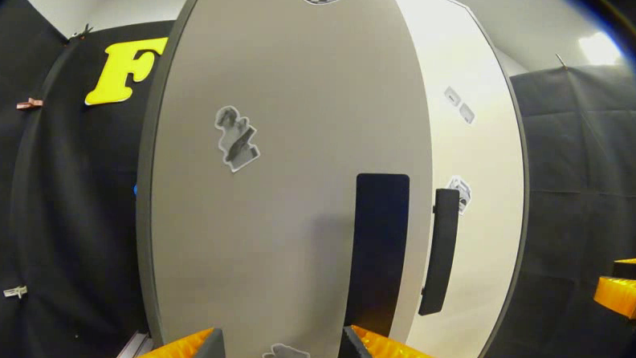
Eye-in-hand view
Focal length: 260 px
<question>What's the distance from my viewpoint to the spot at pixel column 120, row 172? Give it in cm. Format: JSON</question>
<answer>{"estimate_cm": 59.9}</answer>
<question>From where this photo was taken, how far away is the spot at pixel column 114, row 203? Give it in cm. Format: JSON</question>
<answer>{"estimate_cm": 58.0}</answer>
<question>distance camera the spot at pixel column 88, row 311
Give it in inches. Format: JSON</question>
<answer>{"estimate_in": 18.8}</answer>
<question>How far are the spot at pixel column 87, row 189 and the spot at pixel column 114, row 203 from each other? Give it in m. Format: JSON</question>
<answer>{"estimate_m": 0.114}</answer>
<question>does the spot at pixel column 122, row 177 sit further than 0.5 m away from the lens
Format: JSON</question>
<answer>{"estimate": true}</answer>
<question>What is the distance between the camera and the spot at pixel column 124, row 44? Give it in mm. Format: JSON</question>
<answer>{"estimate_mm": 639}</answer>
